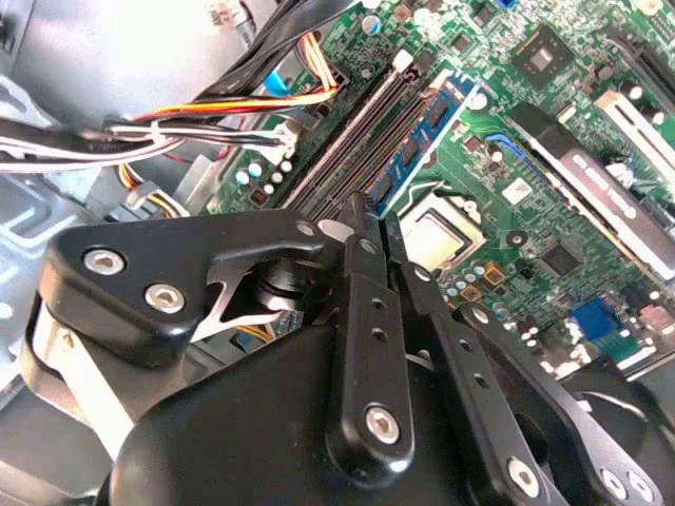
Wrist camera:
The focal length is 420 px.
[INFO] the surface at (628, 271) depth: 25.1 centimeters
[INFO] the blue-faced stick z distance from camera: 15.8 centimeters
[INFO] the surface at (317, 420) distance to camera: 6.9 centimeters
